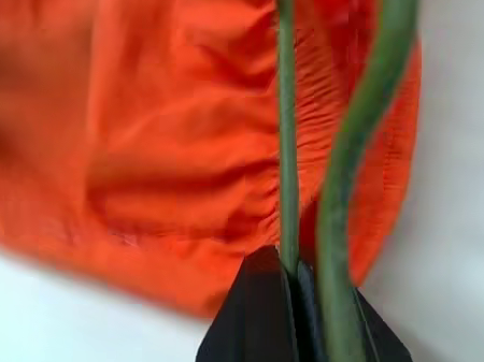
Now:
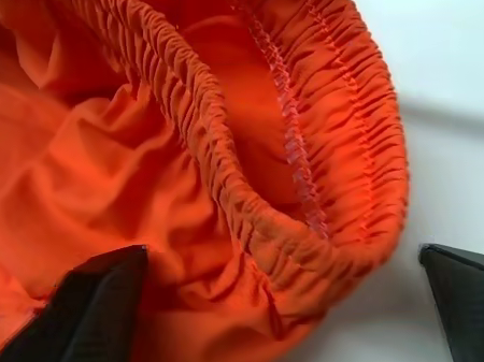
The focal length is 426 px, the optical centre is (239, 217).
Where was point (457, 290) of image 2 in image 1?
on the gripper
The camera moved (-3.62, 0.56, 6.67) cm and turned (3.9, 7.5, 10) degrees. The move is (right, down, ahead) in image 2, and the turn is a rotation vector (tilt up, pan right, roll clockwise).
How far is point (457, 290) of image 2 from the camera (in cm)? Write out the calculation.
In image 1: it moves with the camera, so can't triangulate
Depth by eye ≈ 8.3 cm
